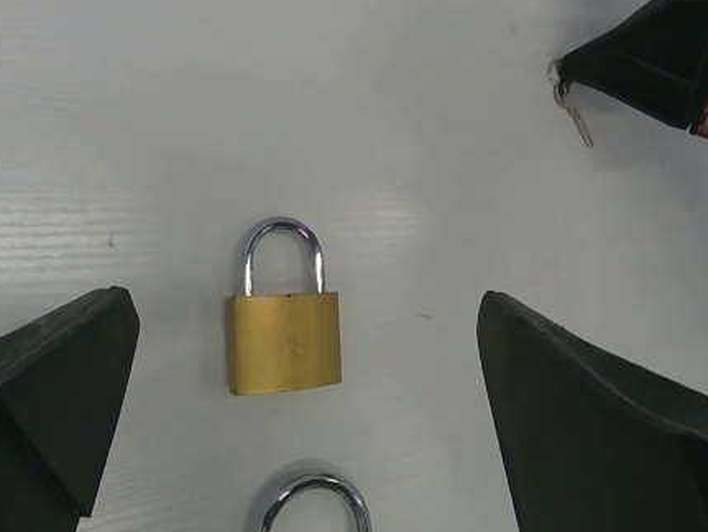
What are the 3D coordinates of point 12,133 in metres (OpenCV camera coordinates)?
(-0.127, -0.049, 0.229)

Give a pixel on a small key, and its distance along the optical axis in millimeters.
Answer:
[580, 120], 379 millimeters

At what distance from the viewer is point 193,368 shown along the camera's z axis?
0.259 m

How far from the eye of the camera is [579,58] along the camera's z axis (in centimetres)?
35.8

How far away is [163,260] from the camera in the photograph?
25.5cm

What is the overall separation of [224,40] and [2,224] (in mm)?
119

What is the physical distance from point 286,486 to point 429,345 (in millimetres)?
96

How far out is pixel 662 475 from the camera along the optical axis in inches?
2.77

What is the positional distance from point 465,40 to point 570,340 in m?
0.264

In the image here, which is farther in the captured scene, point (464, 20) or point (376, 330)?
point (464, 20)

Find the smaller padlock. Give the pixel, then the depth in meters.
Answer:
(285, 332), 0.264 meters

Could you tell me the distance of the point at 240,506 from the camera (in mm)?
267

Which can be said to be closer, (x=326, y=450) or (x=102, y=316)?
(x=102, y=316)

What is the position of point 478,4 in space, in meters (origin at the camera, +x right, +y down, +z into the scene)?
(0.068, -0.142, 0.345)

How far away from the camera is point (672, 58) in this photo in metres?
0.322

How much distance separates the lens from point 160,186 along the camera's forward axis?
256mm

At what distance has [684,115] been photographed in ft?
1.060

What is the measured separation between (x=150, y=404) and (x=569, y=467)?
0.192 m
